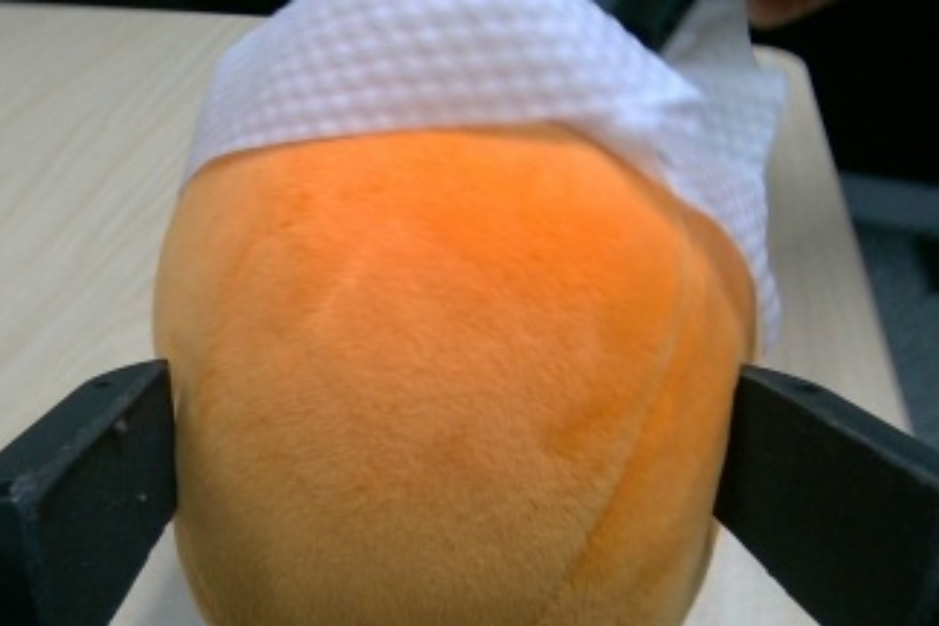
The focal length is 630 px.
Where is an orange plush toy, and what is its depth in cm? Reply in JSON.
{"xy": [456, 305], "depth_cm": 7.7}
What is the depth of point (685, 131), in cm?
8.8
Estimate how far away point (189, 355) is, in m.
0.087
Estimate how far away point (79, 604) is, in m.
0.067
